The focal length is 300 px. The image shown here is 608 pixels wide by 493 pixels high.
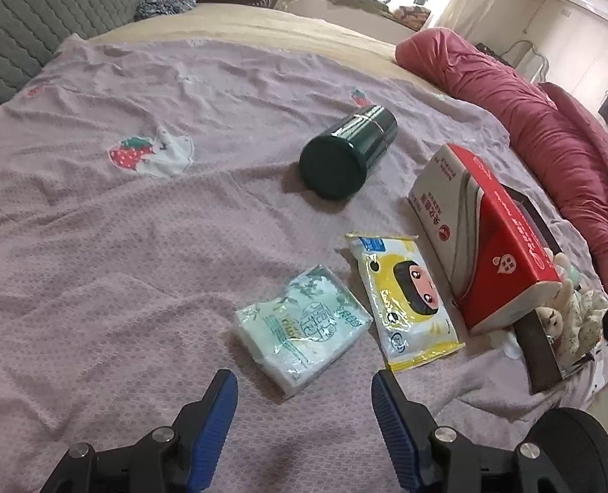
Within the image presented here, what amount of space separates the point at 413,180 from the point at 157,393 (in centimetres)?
36.6

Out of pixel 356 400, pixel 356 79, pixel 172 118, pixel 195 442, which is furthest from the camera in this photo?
pixel 356 79

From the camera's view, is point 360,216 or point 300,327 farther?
point 360,216

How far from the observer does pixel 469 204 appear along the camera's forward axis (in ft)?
0.815

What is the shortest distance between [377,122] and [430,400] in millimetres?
296

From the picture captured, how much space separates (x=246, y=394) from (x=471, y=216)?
0.236m

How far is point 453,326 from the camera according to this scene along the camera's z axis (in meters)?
0.220

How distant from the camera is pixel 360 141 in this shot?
0.278 meters

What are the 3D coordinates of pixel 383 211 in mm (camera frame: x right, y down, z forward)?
(82, -38, 307)

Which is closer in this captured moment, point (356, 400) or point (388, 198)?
point (356, 400)

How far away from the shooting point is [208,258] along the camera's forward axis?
201 mm

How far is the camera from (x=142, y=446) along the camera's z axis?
0.195ft

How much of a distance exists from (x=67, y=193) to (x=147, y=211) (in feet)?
0.292

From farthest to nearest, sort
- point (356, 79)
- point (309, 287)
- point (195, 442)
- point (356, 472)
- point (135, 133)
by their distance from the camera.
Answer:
point (356, 79)
point (135, 133)
point (309, 287)
point (356, 472)
point (195, 442)

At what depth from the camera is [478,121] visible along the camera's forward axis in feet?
2.271

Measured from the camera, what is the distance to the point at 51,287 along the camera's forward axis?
0.478ft

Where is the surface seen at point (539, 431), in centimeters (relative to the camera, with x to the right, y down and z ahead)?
(25.6, 18.5, 20.3)

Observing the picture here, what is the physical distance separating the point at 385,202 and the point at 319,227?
102 mm

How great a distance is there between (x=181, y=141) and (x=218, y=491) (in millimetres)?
308

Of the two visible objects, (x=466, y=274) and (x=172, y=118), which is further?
(x=172, y=118)

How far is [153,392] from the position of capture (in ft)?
0.440

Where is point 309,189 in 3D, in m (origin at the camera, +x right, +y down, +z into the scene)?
(0.005, -0.056, 0.292)

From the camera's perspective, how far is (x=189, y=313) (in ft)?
0.563
